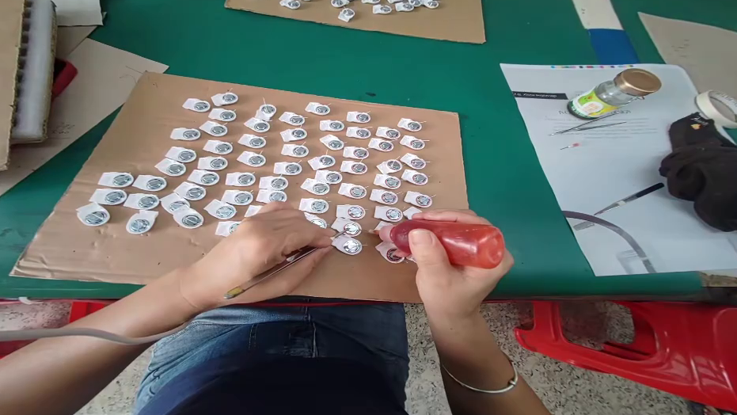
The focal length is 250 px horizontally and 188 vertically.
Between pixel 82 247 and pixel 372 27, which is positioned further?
pixel 372 27

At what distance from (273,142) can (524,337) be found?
1.392m

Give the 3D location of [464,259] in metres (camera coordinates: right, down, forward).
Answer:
(0.060, 0.043, 0.175)

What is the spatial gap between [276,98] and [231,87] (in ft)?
0.190

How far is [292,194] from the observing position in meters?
0.255

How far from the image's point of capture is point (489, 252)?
0.172 metres

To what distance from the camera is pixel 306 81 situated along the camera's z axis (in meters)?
0.321

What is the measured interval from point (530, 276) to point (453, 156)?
0.648 feet

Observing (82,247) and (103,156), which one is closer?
(82,247)

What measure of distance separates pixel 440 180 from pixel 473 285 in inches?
6.51

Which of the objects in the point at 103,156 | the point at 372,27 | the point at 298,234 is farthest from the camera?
the point at 372,27

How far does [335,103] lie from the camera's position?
309 millimetres

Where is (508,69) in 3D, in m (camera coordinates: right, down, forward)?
(0.214, -0.287, 0.407)

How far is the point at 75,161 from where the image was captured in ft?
0.686

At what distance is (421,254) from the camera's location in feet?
0.584

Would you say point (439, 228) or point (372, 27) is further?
point (372, 27)

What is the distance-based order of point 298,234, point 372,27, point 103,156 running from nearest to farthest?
point 298,234, point 103,156, point 372,27

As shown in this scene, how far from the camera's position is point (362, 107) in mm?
318

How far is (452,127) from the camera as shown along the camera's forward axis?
1.132 feet

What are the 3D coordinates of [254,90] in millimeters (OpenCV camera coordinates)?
(-145, -198, 281)

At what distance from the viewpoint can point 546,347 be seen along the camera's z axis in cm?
108.6

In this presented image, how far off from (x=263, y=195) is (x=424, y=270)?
0.174 metres

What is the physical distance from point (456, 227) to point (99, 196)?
0.319m
